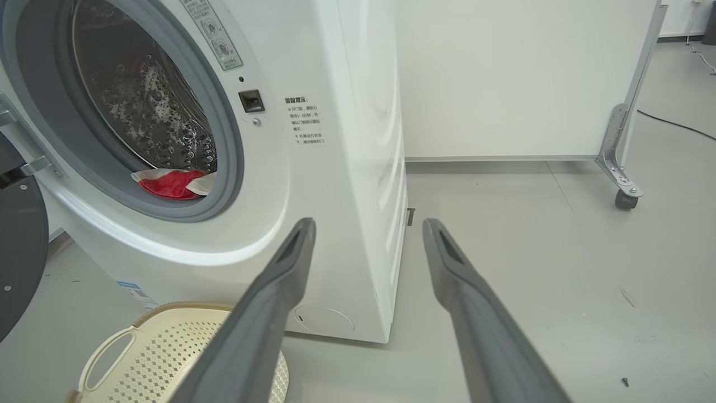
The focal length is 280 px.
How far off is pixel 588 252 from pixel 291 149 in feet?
2.531

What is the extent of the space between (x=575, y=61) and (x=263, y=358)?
994 mm

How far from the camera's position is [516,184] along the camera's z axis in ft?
3.032

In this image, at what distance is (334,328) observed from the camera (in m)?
0.533

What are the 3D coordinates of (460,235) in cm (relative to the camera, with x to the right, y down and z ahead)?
(30.6, 4.5, 78.3)

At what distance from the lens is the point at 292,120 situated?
27.3cm

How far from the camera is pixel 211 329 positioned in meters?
0.549

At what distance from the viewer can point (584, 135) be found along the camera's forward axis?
2.657 ft

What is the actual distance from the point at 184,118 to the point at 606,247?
42.51 inches

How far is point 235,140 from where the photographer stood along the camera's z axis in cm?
32.6

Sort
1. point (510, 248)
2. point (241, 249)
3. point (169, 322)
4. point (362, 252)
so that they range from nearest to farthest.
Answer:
point (362, 252) → point (241, 249) → point (169, 322) → point (510, 248)

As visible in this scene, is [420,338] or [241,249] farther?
[420,338]

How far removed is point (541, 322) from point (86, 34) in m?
0.957

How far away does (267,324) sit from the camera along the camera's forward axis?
0.069 metres

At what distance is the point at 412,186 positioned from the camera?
1.012m

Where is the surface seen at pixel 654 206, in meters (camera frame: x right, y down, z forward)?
(0.866, -0.037, 0.738)

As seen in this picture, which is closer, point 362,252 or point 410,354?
point 362,252

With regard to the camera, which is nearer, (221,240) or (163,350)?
(221,240)

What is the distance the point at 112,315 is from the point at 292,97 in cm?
86.2

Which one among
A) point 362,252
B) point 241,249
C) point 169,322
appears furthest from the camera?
point 169,322

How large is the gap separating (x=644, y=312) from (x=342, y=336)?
0.626 meters

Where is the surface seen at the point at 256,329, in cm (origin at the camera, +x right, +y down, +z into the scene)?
(-2.4, 2.7, 6.7)

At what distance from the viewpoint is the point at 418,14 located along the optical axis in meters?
0.723
